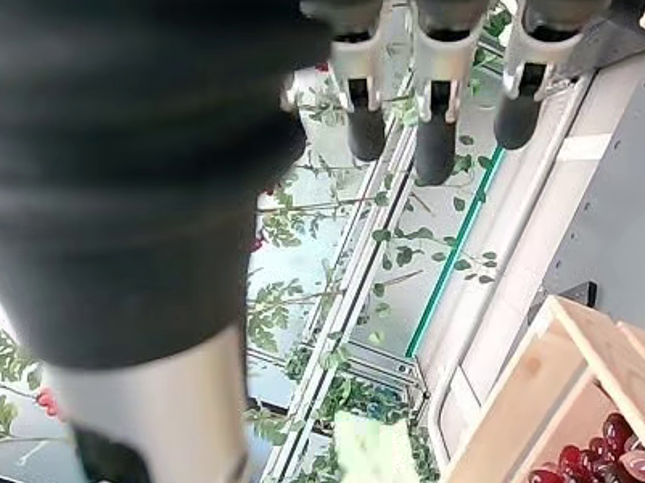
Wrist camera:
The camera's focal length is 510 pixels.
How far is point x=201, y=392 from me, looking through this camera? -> Roughly 0.067 m from the viewpoint.
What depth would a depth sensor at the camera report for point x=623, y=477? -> Roughly 0.331 m from the viewpoint.
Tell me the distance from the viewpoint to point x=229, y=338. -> Estimated at 0.068 m.
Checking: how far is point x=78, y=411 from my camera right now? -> I'd estimate 0.066 m.
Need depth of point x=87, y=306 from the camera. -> The camera is 0.059 m from point x=87, y=306.
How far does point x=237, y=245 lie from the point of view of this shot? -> Roughly 0.063 m from the viewpoint.
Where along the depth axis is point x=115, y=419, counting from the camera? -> Somewhere near 0.065 m.
